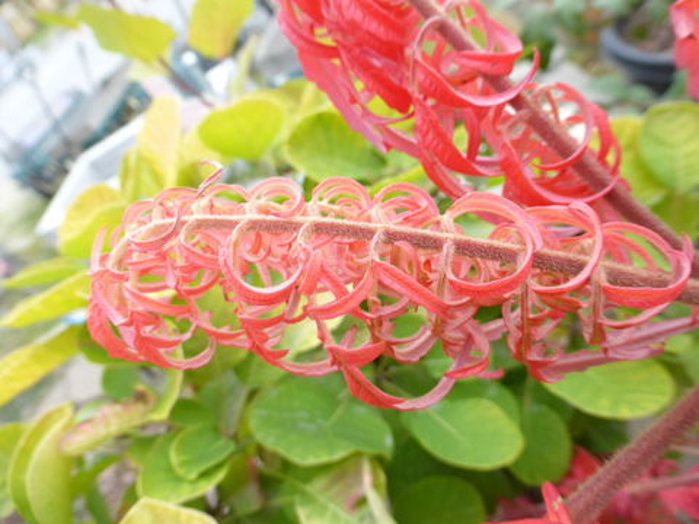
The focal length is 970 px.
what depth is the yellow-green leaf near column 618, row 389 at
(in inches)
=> 16.2 in.
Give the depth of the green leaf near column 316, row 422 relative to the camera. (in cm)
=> 41.8 cm.
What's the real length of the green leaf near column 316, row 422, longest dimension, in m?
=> 0.061 m.
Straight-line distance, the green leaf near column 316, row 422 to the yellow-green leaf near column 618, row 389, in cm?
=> 12.9 cm.
